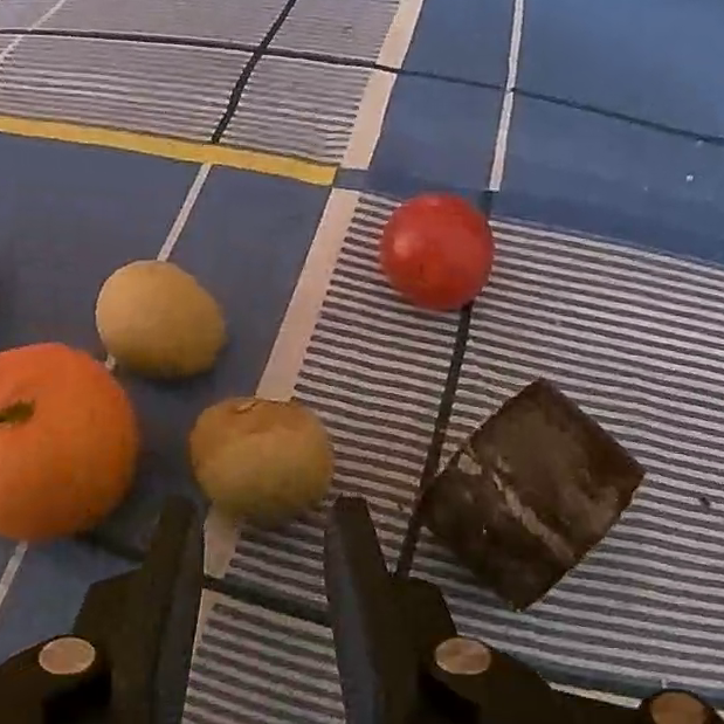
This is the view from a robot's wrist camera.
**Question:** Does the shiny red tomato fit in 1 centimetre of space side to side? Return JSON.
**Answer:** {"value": false}

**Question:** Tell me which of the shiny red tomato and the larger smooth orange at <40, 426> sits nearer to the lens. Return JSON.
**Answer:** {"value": "larger smooth orange"}

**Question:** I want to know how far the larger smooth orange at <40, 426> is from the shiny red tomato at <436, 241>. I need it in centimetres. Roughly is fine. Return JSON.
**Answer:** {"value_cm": 9}

